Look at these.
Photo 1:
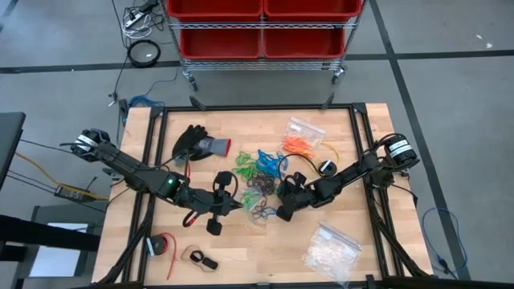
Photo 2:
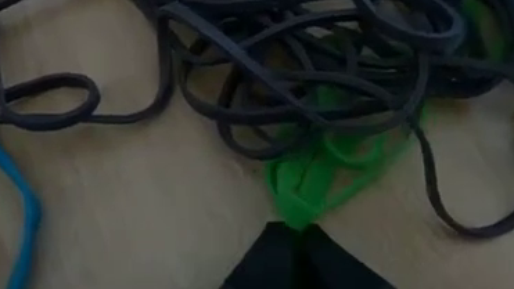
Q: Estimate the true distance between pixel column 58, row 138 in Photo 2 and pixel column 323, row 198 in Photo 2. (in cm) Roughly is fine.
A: 7 centimeters
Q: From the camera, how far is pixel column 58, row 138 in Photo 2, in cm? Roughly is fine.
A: 12 centimeters
